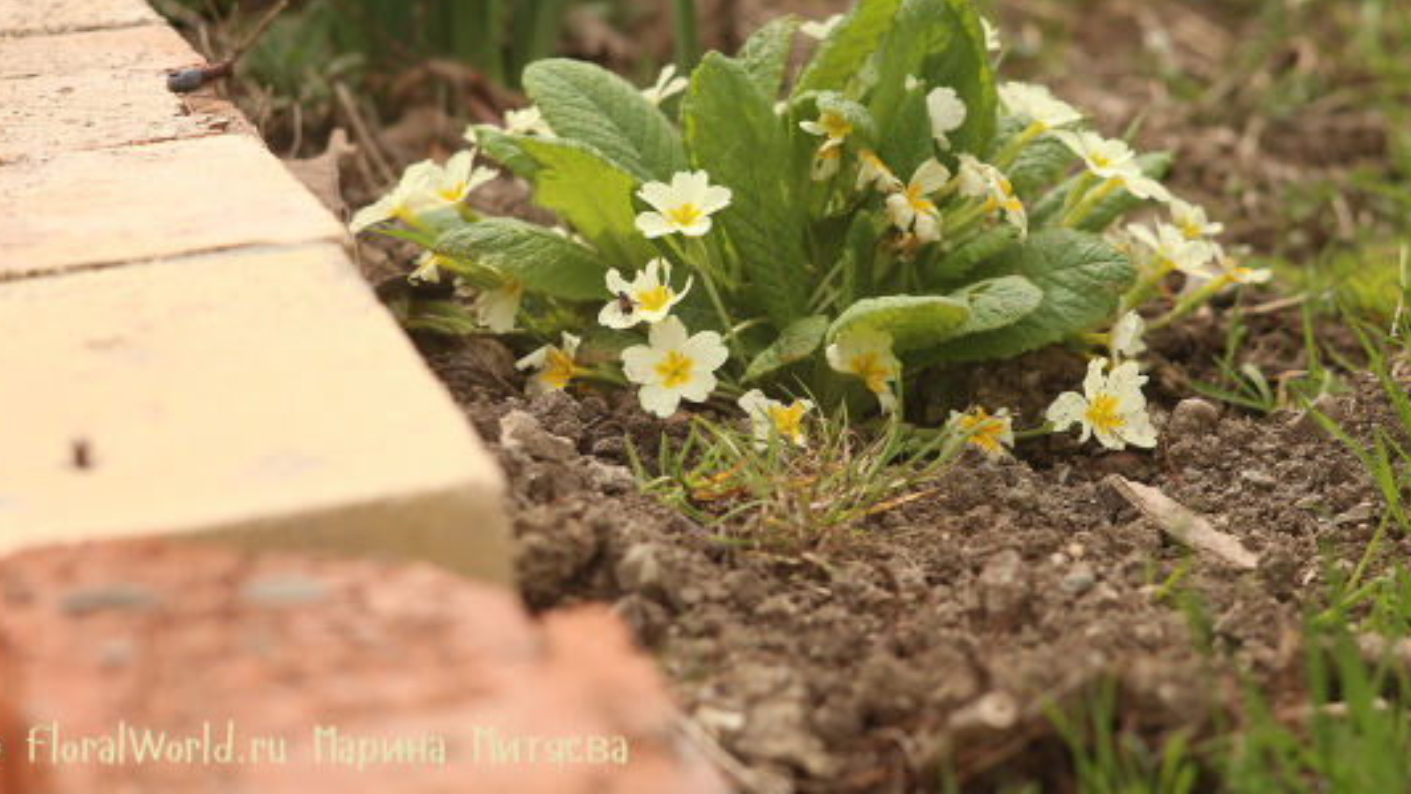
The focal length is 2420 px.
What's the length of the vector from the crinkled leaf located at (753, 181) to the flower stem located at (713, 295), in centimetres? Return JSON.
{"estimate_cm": 3.8}
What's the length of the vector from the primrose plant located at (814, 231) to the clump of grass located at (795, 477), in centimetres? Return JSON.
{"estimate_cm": 10.4}
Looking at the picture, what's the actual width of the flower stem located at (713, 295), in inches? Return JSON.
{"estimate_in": 0.1}
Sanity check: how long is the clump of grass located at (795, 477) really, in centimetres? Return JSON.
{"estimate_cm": 8.9}
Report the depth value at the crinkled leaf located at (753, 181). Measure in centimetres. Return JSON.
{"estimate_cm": 72.4}
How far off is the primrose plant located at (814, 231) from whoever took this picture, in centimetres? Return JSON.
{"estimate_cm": 76.4}
